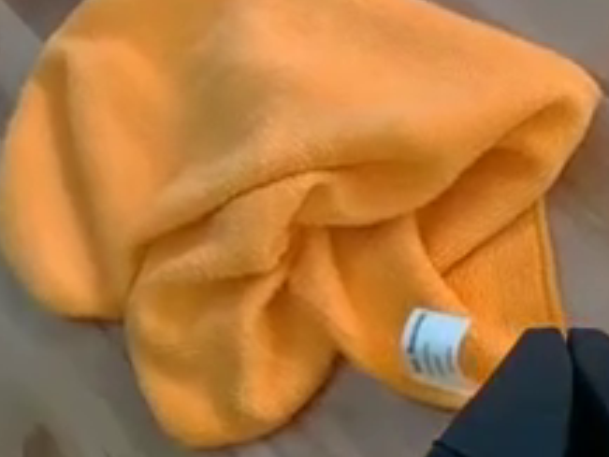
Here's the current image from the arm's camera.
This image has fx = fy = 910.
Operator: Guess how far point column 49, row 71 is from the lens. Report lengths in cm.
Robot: 41.6
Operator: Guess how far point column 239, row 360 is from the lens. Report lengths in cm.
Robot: 32.6
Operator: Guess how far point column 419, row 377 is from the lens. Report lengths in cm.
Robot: 30.0
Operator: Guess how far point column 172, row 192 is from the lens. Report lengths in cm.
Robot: 35.0
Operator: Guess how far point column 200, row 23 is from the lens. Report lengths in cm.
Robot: 39.4
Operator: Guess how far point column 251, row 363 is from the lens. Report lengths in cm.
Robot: 32.5
